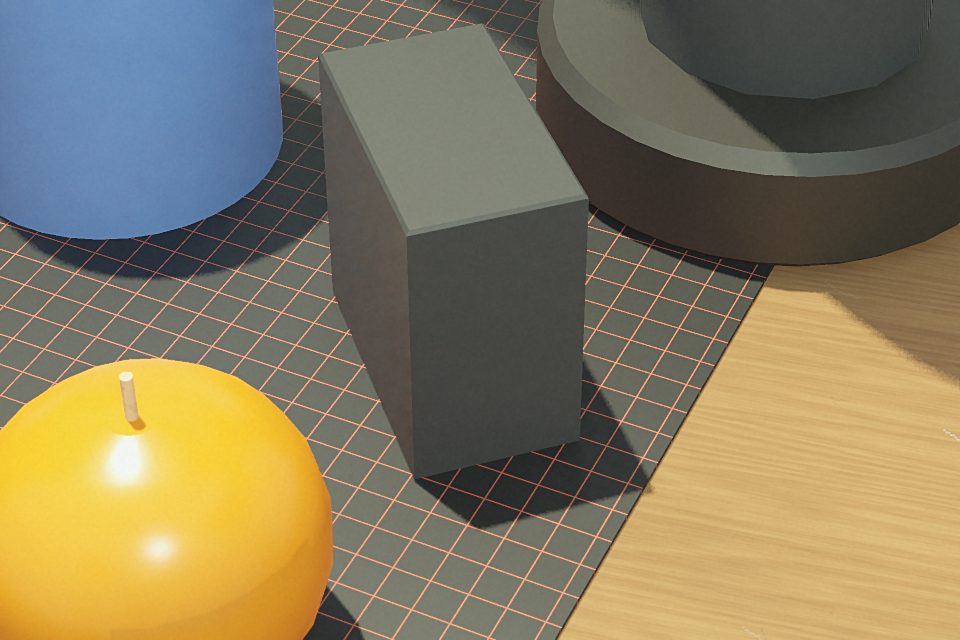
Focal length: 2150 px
pixel [201, 31] depth value: 0.517 m
the box at [455, 247] ↔ pixel [104, 205] distance: 0.133 m
range to the box at [455, 247]: 0.440 m
pixel [323, 253] depth from viewpoint: 0.540 m
